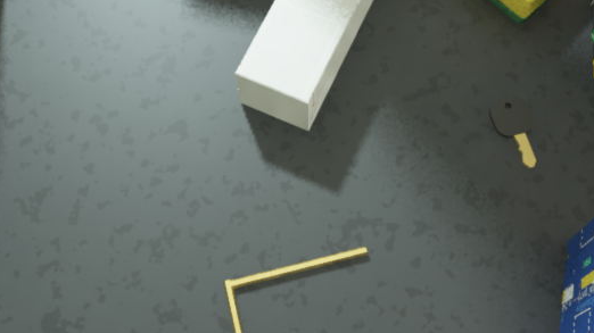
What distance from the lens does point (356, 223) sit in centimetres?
45.9

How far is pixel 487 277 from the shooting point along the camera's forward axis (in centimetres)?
44.8

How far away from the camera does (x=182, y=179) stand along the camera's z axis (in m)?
0.47

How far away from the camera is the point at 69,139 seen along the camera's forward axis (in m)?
0.48

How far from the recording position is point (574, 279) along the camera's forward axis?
0.43 meters

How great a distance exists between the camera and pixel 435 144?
0.47m

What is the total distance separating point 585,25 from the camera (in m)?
0.50

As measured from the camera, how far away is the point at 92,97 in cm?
48.9

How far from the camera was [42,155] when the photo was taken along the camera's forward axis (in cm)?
47.7
